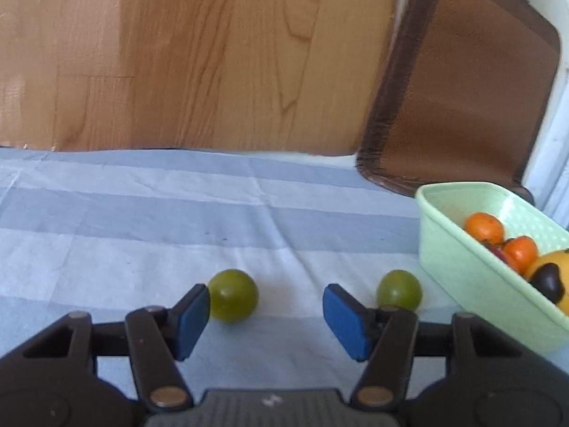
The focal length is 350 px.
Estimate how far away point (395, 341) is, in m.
0.080
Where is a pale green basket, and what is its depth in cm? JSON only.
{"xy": [485, 287], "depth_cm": 18.9}
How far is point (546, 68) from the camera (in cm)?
40.7
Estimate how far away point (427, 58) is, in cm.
36.0
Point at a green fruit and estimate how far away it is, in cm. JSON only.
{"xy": [233, 289], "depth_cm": 16.6}
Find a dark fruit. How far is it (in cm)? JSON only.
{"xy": [547, 281], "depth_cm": 17.0}
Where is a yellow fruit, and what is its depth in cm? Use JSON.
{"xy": [568, 257], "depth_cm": 18.4}
